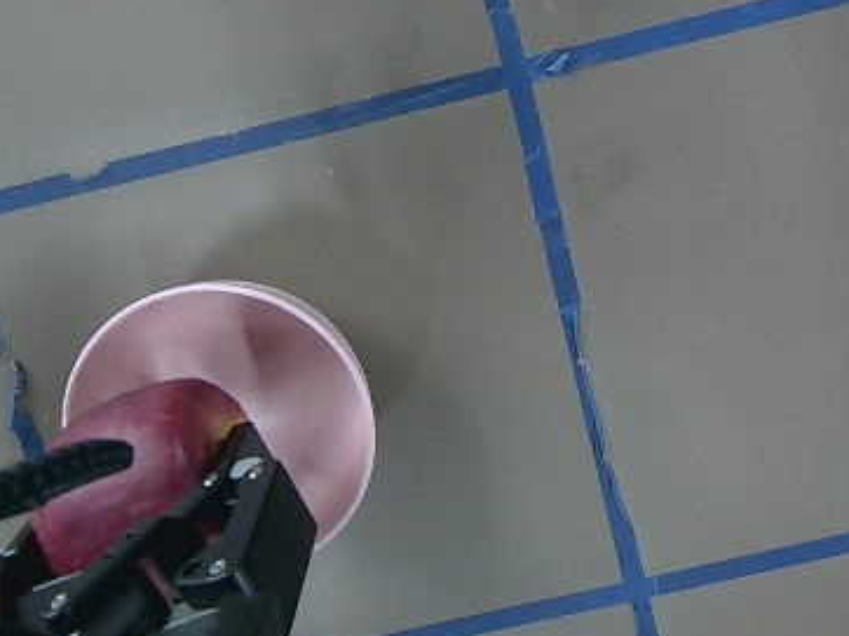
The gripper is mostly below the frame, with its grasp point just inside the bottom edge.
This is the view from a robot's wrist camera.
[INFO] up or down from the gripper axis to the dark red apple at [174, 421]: down
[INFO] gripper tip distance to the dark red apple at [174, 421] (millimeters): 232
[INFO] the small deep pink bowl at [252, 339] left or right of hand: left
